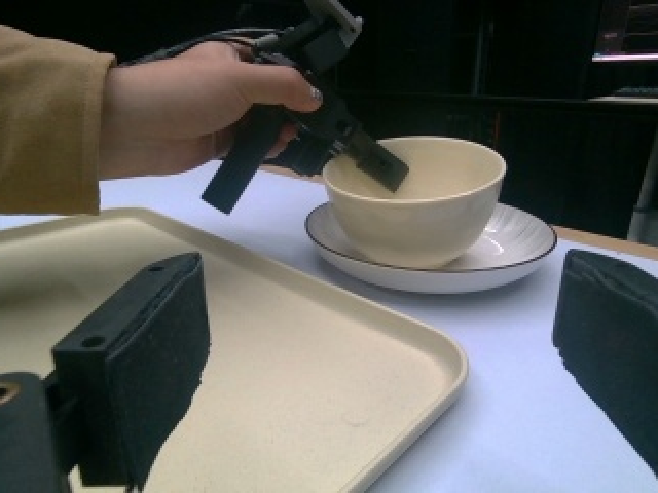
[request] Looking at this photo, what's the depth of the cream bowl at pixel <416, 206>?
[reply] approx. 0.271 m
[request] How long would a straight line from the cream tray at pixel <268, 339> to the cream bowl at pixel <416, 206> be?
[reply] approx. 0.118 m
[request] What distance separates the point at <66, 66> from the camera?
[reply] approx. 0.236 m
[request] What depth does the camera see the cream tray at pixel <268, 339> at?
[reply] approx. 0.239 m
[request] Depth of the white plate at pixel <515, 247> from the viewer?
[reply] approx. 0.335 m
